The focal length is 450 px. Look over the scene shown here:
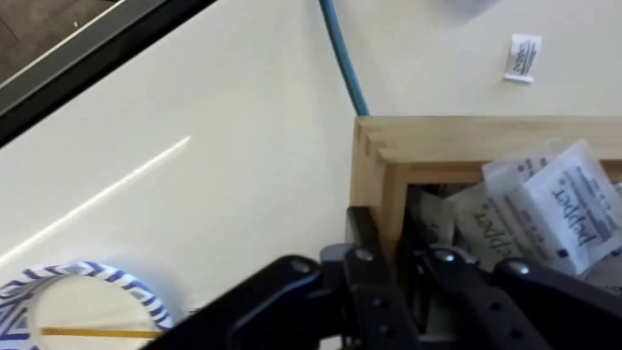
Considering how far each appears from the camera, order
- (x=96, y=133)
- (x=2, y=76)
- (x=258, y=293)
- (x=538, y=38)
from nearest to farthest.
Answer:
(x=258, y=293) < (x=96, y=133) < (x=538, y=38) < (x=2, y=76)

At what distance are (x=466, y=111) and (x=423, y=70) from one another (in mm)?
52

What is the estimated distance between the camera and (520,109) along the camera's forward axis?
1.251ft

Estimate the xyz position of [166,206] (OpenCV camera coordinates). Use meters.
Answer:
(-0.120, 0.026, 0.364)

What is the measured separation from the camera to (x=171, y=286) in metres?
0.39

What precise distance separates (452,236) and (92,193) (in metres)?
0.30

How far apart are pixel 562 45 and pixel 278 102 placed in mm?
232

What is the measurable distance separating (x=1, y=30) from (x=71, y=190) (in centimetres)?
98.8

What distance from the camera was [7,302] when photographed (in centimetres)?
33.8

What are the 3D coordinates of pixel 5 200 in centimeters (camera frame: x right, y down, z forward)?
(-24.1, 2.0, 34.4)

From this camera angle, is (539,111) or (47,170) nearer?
(47,170)

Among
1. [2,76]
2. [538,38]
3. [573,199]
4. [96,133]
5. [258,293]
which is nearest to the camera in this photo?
[258,293]

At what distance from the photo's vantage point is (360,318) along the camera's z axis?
0.304 feet

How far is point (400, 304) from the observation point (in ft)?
0.32

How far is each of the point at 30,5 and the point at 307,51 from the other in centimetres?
104.0

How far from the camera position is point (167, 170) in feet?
1.16

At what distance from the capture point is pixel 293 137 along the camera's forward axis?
0.36 metres

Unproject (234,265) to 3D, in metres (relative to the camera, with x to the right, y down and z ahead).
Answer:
(-0.068, 0.081, 0.391)

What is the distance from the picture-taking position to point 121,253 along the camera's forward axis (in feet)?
1.22

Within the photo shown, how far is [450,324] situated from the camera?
104 millimetres

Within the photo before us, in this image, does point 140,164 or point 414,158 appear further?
point 140,164

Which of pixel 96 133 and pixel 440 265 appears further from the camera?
pixel 96 133

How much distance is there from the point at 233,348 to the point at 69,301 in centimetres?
35.2
